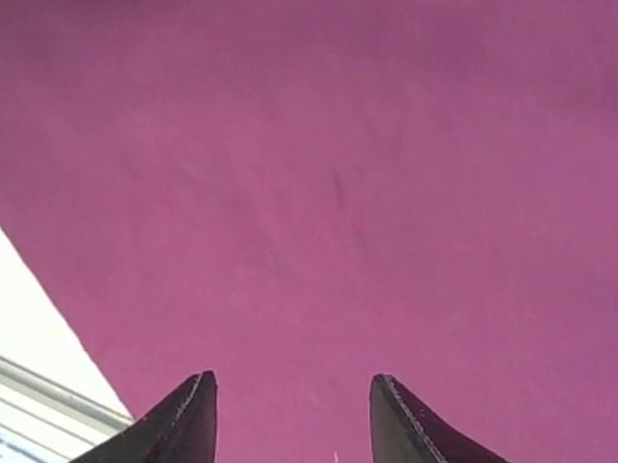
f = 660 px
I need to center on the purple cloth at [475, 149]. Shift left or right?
right
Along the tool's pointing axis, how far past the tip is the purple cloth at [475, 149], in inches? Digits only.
4.6
